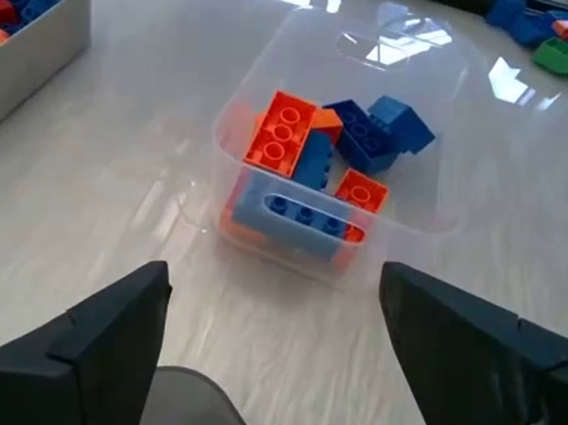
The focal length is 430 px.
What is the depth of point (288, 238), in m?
0.252
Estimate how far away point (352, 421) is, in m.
0.224
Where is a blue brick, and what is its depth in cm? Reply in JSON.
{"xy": [395, 117], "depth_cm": 30.9}
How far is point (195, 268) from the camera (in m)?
0.268
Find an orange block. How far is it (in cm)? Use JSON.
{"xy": [279, 139], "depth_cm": 27.5}
